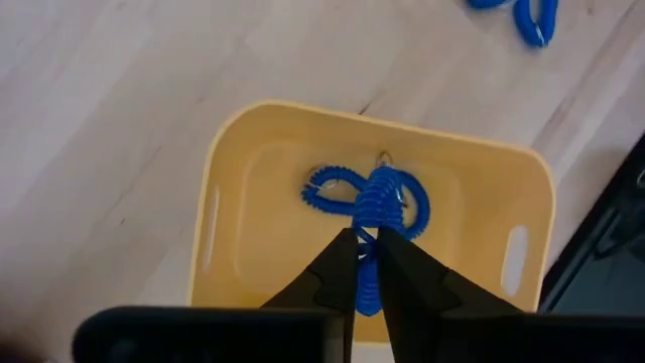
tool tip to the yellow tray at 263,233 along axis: 11.8 cm
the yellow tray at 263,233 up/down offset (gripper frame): down: 6.0 cm
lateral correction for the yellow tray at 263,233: left: 5.6 cm
